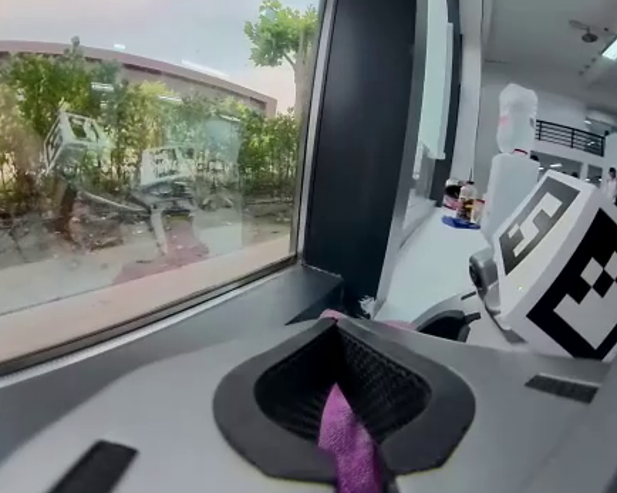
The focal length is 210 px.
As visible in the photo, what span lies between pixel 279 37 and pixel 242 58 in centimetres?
7.4

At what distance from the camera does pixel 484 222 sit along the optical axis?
1.253m

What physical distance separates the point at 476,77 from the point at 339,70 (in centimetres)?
287.5

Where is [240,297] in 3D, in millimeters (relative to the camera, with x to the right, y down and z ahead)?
(-79, 61, 252)

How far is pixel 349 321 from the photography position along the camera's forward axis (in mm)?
104

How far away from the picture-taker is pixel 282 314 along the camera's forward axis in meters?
0.233

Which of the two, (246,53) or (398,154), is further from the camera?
(398,154)

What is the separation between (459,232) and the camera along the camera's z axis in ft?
2.846

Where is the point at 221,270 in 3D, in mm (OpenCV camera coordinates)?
(-109, 32, 266)

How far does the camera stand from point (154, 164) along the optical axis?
172 mm

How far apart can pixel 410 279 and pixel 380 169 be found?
26.5 cm

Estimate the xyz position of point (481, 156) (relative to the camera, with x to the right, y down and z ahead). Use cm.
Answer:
(203.3, -101.0, 192.5)

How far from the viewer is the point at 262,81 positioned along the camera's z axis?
22.2 centimetres

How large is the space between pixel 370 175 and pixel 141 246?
29.1 cm

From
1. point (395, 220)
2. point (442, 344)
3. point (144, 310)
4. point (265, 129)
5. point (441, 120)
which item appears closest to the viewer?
point (442, 344)

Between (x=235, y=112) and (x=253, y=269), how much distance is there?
0.205 metres

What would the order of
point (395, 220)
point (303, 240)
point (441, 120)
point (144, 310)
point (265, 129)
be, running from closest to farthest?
point (144, 310) → point (265, 129) → point (395, 220) → point (303, 240) → point (441, 120)

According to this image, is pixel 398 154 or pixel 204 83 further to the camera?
pixel 398 154

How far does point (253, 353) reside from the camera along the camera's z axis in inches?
3.14

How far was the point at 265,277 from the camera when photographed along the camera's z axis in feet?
0.978

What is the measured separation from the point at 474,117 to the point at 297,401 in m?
3.010

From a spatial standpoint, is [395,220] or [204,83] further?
[395,220]

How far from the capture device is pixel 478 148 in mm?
1915
